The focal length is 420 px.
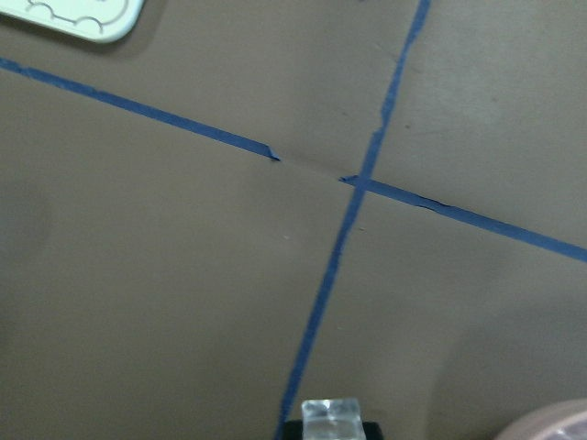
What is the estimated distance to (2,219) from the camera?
1.287 feet

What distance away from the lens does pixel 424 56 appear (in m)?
0.36

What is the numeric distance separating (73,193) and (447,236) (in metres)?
0.33

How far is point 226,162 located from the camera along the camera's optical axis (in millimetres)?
374

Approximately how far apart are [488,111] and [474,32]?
71 mm

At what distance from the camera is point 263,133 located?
0.37m

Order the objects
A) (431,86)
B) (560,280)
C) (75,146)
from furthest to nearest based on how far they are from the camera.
(75,146), (431,86), (560,280)

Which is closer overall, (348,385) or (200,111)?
(348,385)

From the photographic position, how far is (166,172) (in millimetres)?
379

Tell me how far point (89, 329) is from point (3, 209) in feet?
0.47

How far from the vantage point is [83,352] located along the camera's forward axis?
369 millimetres

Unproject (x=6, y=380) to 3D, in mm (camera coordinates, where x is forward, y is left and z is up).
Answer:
(374, 255, -144)

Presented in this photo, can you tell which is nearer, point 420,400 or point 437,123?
point 420,400

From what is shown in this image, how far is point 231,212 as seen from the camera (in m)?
0.37

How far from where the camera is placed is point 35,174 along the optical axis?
1.291 ft

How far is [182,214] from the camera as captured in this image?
0.37 metres

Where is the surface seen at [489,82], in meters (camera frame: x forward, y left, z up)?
(0.356, -0.163, 0.114)

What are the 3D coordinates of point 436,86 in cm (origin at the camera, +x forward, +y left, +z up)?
(36.0, -12.0, 11.2)

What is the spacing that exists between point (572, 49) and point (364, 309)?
277 mm

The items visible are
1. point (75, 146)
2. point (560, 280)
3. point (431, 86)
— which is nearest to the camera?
point (560, 280)

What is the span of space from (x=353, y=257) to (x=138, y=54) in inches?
10.72

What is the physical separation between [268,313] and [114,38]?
0.29 m

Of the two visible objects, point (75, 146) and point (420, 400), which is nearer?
point (420, 400)
